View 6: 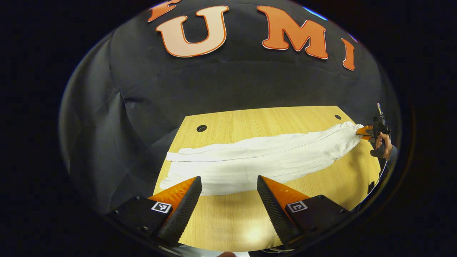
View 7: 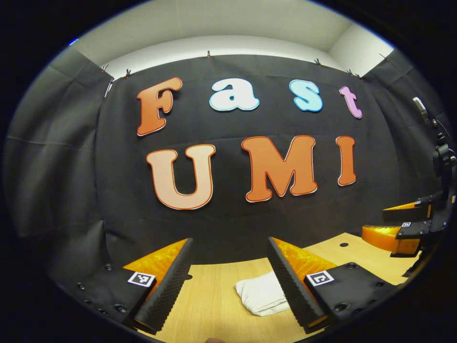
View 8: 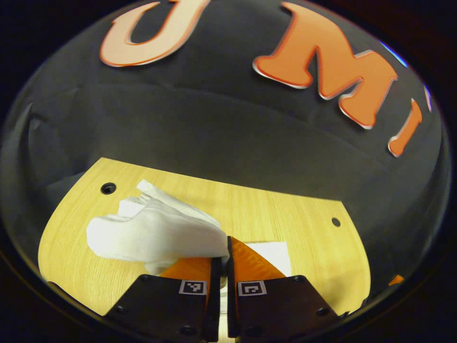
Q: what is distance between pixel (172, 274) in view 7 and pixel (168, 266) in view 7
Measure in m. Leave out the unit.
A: 0.009
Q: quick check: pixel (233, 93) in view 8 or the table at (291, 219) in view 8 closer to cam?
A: pixel (233, 93) in view 8
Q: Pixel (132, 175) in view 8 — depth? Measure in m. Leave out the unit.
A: 0.505
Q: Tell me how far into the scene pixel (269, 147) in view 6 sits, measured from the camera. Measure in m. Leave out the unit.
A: 0.370
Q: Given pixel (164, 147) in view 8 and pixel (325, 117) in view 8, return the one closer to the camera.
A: pixel (325, 117) in view 8
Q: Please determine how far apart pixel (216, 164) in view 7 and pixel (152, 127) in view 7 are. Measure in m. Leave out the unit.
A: 0.346
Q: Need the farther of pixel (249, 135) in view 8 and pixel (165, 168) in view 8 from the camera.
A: pixel (165, 168) in view 8
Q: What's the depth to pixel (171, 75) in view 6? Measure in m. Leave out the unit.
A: 0.437
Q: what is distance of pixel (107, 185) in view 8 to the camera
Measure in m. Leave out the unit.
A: 0.422
